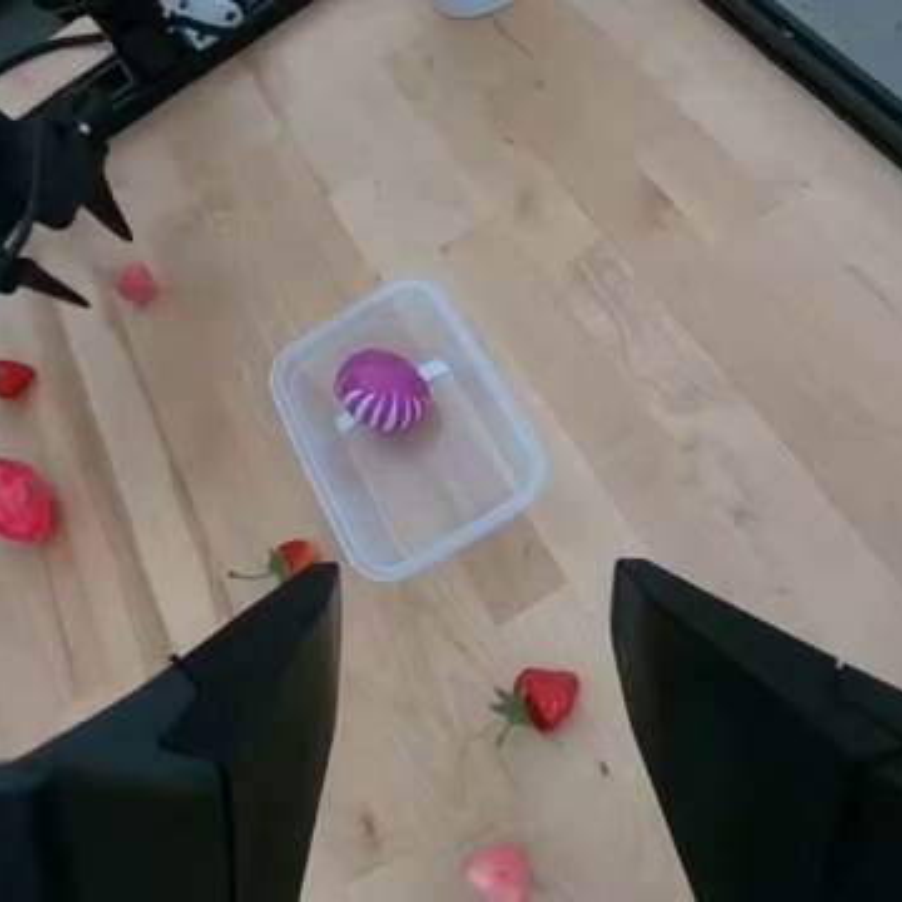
Taken left-right from the claw, the magenta ball is located 0.021m left.
The approach-axis offset between the TCP and the magenta ball is 0.373m.
